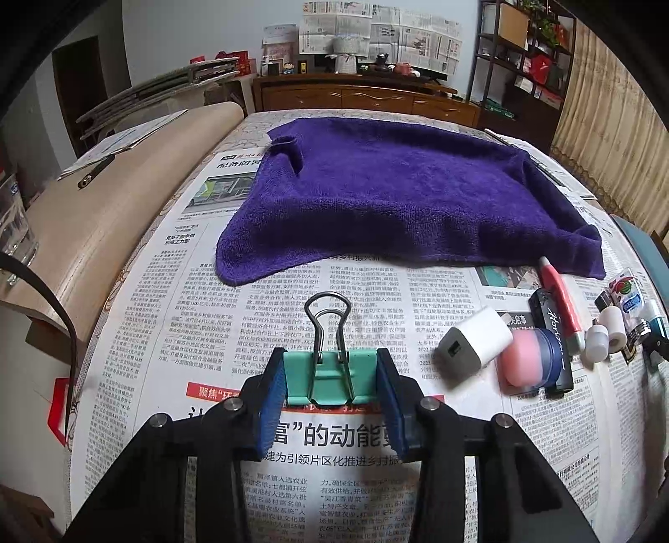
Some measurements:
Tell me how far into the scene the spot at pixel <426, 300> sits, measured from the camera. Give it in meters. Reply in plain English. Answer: Relative to the camera, the spot at pixel <426, 300> sits at a depth of 0.149 metres.
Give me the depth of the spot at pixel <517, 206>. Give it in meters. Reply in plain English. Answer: The spot at pixel <517, 206> lies at roughly 0.221 metres from the camera.
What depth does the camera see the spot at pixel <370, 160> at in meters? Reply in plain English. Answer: In camera coordinates, the spot at pixel <370, 160> has a depth of 0.257 metres.
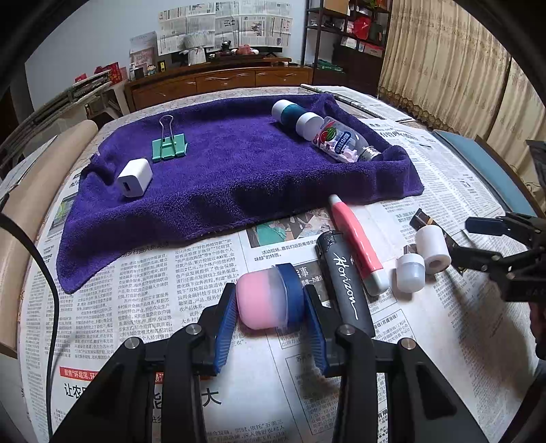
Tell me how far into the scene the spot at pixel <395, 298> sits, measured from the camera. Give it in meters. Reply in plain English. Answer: Relative to the camera, the spot at pixel <395, 298> sits at a depth of 0.127 metres.
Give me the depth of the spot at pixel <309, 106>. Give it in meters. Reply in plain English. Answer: The spot at pixel <309, 106> lies at roughly 0.287 metres from the camera.
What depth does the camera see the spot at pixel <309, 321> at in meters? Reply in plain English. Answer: In camera coordinates, the spot at pixel <309, 321> has a depth of 0.093 metres.
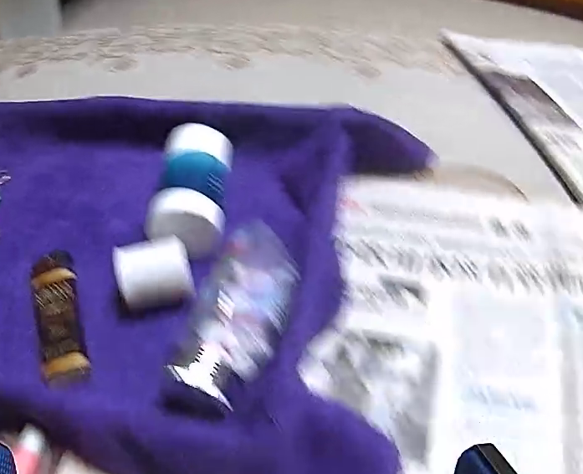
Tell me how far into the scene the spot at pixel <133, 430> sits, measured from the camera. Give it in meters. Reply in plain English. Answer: Relative to the camera, the spot at pixel <133, 430> sits at a depth of 0.165 metres.
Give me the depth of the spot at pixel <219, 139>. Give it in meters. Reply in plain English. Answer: The spot at pixel <219, 139> lies at roughly 0.288 metres from the camera.
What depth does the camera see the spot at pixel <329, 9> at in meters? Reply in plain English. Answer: In camera coordinates, the spot at pixel <329, 9> has a depth of 1.651 metres.
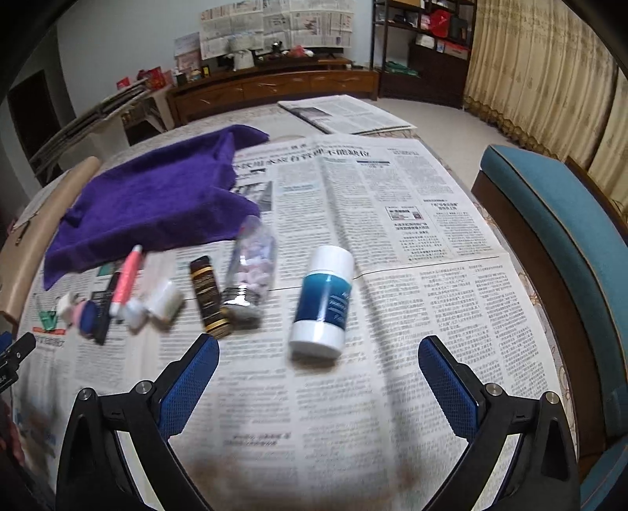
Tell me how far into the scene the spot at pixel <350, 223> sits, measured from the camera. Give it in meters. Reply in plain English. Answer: Relative to the camera, the spot at pixel <350, 223> sits at a depth of 0.237 metres.
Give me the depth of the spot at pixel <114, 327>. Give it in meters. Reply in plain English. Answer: The spot at pixel <114, 327> lies at roughly 0.172 metres from the camera.
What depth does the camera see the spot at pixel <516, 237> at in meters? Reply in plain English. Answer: In camera coordinates, the spot at pixel <516, 237> has a depth of 0.553 metres.
